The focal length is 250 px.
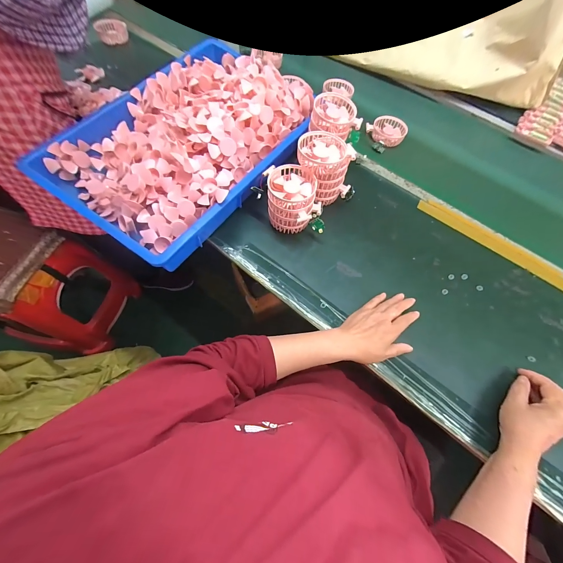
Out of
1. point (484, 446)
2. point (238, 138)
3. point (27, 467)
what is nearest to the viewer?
point (27, 467)

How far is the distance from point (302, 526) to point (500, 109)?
1142mm

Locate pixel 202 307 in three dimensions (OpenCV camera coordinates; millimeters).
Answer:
(-398, 128, 1247)

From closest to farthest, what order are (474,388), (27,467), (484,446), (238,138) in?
1. (27,467)
2. (484,446)
3. (474,388)
4. (238,138)

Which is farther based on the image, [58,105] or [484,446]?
[58,105]

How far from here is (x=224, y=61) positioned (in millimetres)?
644

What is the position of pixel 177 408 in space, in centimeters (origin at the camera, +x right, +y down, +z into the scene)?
(-8.2, 10.1, 19.7)

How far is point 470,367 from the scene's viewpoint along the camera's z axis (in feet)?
1.424

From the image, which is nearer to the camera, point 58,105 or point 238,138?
point 238,138

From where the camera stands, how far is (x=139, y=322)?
1.092 m

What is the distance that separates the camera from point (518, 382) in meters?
0.399

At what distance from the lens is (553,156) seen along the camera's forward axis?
0.717 meters

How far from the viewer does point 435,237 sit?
1.773 ft

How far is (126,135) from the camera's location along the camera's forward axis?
0.523 m

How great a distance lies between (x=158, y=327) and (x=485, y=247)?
1215 mm

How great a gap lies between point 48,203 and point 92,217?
0.353 m

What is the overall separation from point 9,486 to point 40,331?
0.882 metres

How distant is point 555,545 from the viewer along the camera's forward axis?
0.671 metres

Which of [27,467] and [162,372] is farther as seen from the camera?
[162,372]

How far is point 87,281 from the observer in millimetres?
1127

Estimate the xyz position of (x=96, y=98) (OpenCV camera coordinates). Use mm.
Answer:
(-478, -473, 644)

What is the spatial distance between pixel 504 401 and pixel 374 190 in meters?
0.469

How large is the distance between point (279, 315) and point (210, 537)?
1062mm
